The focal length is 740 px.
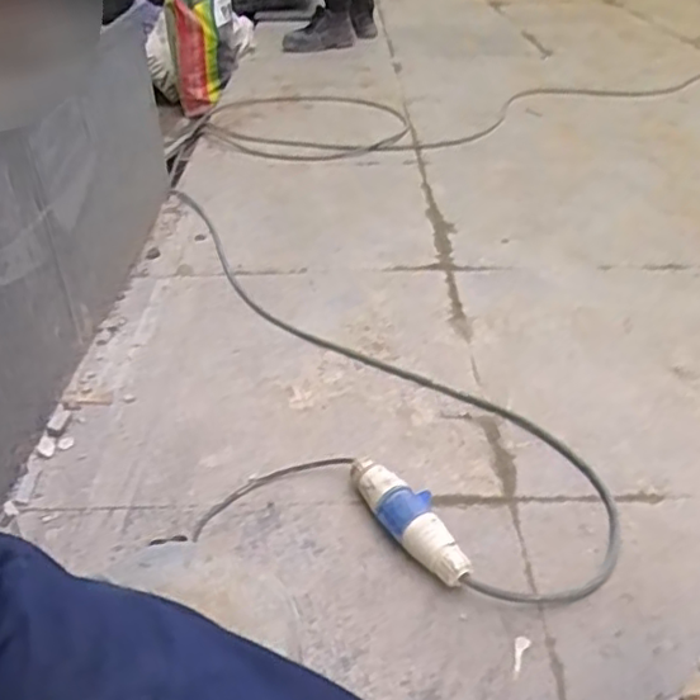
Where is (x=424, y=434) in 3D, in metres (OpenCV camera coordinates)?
(0.101, 0.114, 1.000)

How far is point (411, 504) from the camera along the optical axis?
832mm

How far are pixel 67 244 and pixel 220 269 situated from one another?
35.5 cm

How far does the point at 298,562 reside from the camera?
819 mm

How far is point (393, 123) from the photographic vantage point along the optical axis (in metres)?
2.154

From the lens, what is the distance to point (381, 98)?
2.336 metres

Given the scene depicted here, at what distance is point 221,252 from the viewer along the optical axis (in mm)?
1496

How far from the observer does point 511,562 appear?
2.666ft

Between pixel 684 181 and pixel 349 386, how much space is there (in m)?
1.153

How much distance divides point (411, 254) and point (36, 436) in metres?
0.770

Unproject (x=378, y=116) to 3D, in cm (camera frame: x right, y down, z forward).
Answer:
(8.5, -70.0, 220.6)

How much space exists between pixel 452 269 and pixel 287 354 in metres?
0.423

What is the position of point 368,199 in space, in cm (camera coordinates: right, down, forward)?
(4.2, -34.4, 168.7)

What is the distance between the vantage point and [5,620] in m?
0.240

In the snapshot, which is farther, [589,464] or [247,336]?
[247,336]

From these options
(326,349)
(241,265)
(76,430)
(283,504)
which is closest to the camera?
(283,504)

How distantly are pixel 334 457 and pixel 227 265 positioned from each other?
2.067 ft

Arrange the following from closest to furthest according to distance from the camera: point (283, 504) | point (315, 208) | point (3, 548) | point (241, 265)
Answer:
point (3, 548) → point (283, 504) → point (241, 265) → point (315, 208)

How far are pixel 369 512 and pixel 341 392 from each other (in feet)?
0.828

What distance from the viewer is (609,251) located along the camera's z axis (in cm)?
149.6

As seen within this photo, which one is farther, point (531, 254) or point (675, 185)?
point (675, 185)

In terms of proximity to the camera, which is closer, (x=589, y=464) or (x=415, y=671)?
(x=415, y=671)

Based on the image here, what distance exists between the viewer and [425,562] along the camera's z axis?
0.781 m
